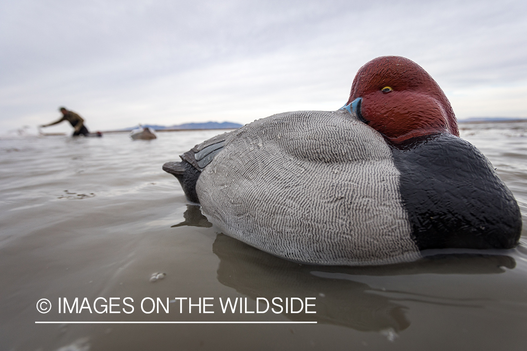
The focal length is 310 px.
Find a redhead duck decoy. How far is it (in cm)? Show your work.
Position in the image: (355, 177)
Edge pixels: (168, 172), (497, 177)
Size in pixels = sqrt((497 - 168)^2 + (177 - 172)^2) = 329 px
Real size: about 31.0 cm
Distance = focal length * real size / size in pixels = 310 * 31.0 / 329 = 29.2 cm
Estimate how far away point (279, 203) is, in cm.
28.4
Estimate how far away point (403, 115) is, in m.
0.330
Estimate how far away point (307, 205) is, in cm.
27.5
